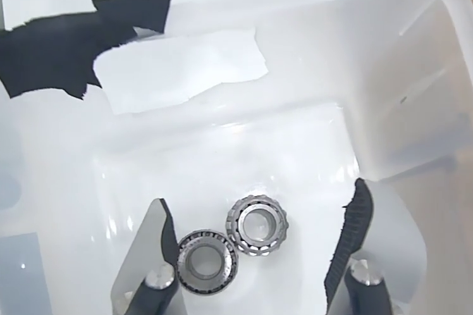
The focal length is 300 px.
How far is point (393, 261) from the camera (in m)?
0.088
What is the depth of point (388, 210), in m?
0.096
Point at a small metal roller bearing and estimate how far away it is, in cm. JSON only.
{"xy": [255, 221], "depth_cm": 19.1}
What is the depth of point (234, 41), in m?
0.119
